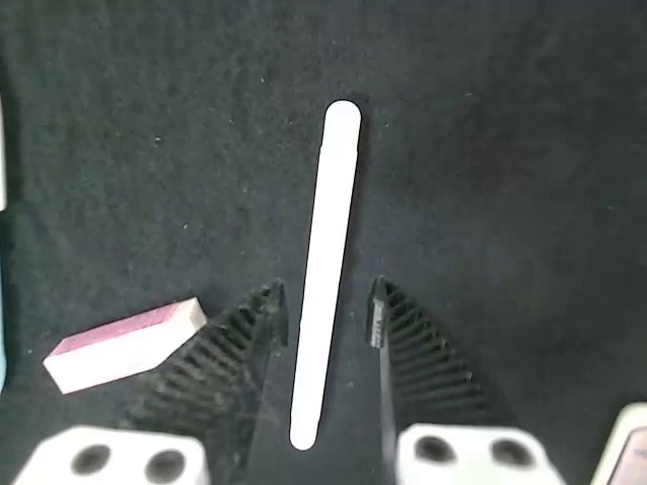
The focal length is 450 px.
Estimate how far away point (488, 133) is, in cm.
15.2
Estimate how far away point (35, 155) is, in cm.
15.5
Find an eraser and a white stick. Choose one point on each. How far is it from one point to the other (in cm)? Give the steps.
Eraser: at (126, 345), depth ~ 16.9 cm
White stick: at (326, 274), depth ~ 16.7 cm
Gap in the image plane ~ 7.8 cm
Depth gap = 16.9 - 16.7 = 0.2 cm
Straight-line distance = sqrt(gap in the image plane**2 + depth gap**2) = sqrt(7.8**2 + 0.2**2) = 7.8 cm
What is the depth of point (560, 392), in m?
0.19
